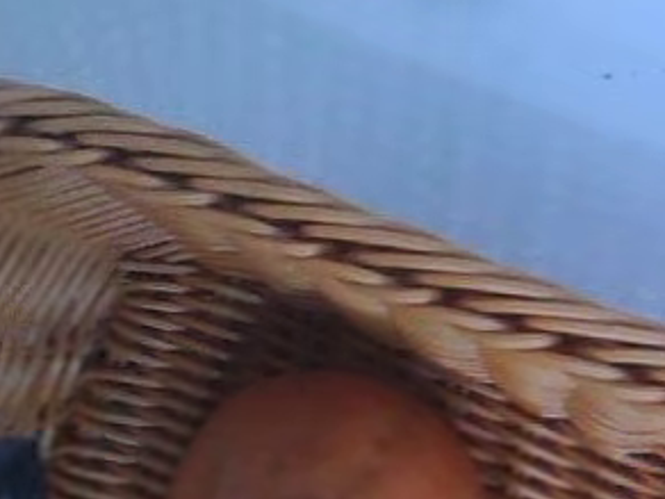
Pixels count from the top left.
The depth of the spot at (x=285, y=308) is 30 centimetres.
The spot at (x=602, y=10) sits 30 centimetres from the camera.
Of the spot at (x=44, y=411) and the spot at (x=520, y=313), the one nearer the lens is the spot at (x=520, y=313).
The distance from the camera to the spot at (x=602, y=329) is 21 centimetres.
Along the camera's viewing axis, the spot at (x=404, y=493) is 27 centimetres out.
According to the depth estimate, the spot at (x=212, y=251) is 28 centimetres from the camera.
